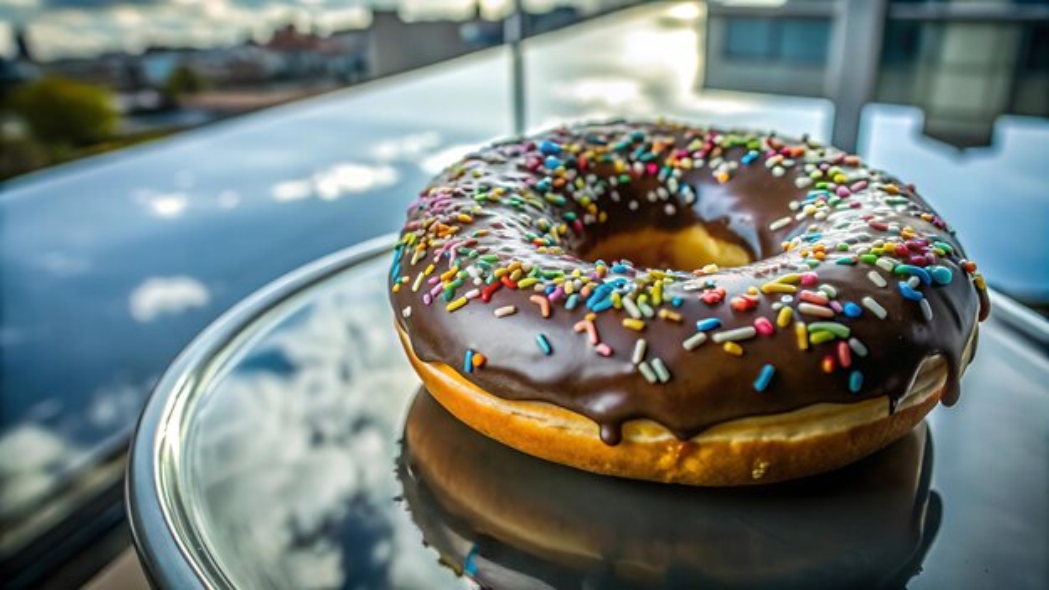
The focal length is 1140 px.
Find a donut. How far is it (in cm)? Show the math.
Pixel: (681, 302)
Edges: (389, 277), (977, 322)
Size in the image = sqrt((977 - 389)**2 + (322 - 277)**2) = 590 px
True size ~ 9.5 cm
Depth = focal length * true size / size in the image = 1140 * 9.5 / 590 = 18.4 cm
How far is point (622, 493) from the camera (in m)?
0.182
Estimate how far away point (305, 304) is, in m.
0.244
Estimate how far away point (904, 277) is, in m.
0.182
